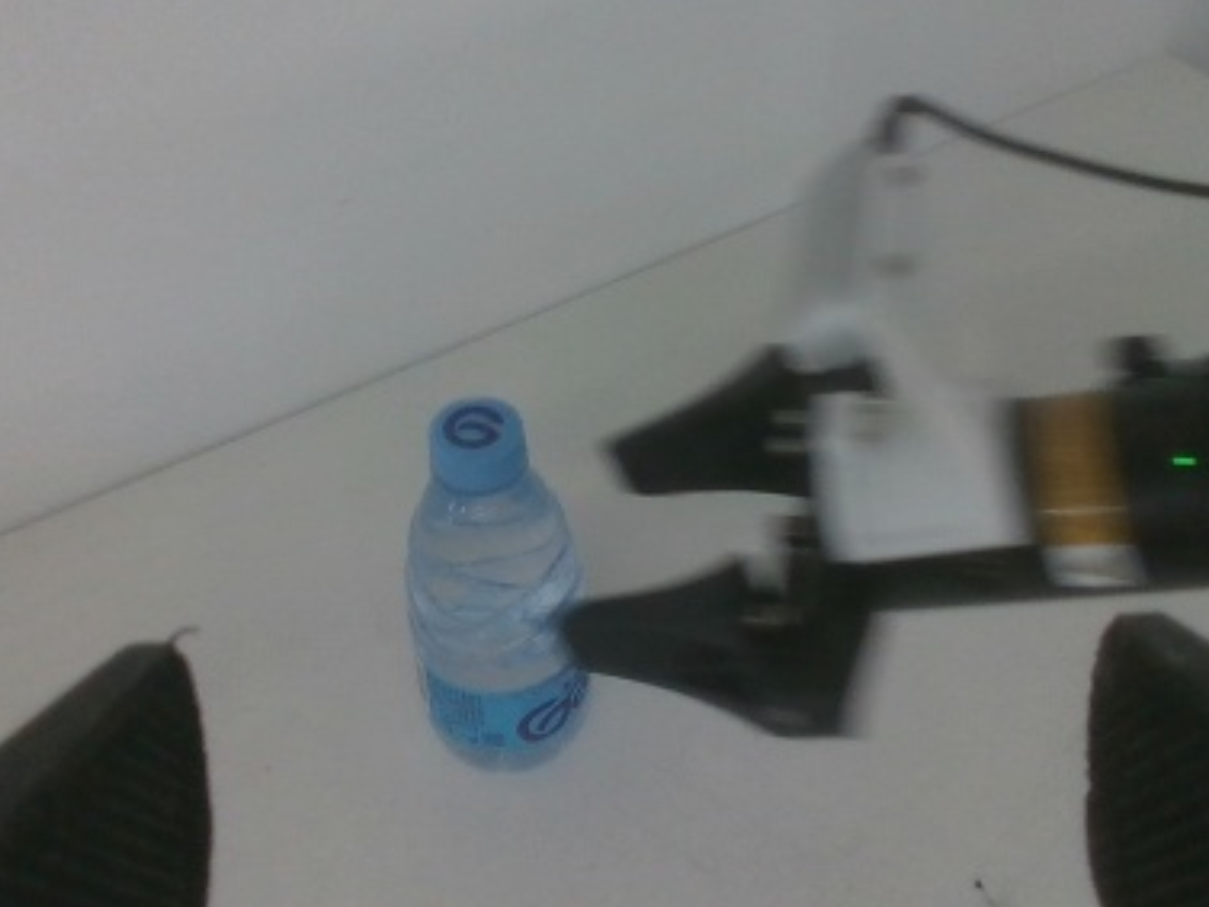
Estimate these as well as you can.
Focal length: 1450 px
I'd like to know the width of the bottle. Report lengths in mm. 60 mm.
